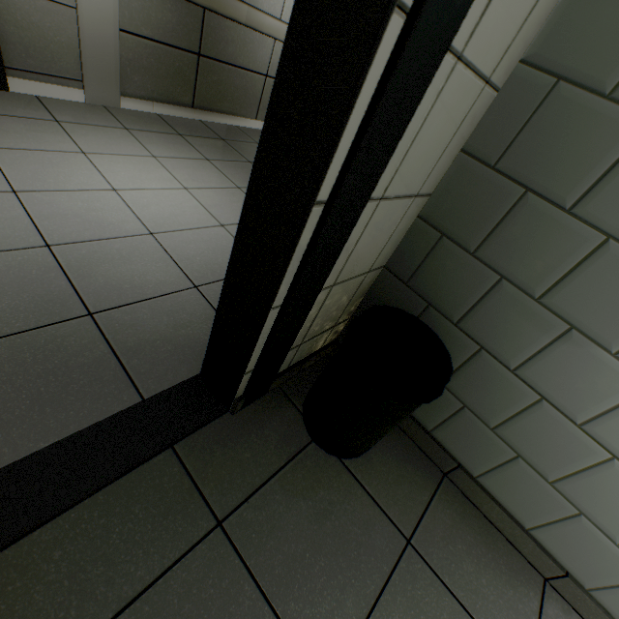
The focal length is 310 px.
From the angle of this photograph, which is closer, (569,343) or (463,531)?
(569,343)

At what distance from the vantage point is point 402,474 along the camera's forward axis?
1.35m

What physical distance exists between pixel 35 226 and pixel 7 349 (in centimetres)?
78

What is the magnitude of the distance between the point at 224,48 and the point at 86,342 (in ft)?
11.7

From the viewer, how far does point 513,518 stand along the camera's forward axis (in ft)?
4.21

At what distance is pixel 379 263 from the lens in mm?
1280

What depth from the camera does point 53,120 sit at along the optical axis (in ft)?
7.80

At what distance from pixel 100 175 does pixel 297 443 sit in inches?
84.9

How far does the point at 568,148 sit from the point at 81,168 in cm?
260

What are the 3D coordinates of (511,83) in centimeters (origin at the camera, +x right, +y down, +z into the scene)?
(59, -66, 90)

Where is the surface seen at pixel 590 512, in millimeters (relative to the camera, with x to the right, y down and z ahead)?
(991, 715, 1092)

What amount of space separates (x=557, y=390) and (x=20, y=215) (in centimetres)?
250

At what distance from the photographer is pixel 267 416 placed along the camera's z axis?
1311 mm

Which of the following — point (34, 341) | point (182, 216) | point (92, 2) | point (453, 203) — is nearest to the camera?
point (453, 203)

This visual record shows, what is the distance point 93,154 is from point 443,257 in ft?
8.26

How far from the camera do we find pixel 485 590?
3.75 feet

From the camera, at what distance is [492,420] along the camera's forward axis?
1.23 m

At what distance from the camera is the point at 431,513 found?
4.19 ft

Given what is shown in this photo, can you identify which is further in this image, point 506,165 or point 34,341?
point 34,341

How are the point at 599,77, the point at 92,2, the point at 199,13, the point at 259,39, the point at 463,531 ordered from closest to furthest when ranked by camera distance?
the point at 599,77
the point at 463,531
the point at 92,2
the point at 199,13
the point at 259,39

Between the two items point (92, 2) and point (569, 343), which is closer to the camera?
point (569, 343)

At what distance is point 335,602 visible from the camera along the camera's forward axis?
959 millimetres

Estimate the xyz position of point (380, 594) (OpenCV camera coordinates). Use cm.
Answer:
(23, 93, 102)
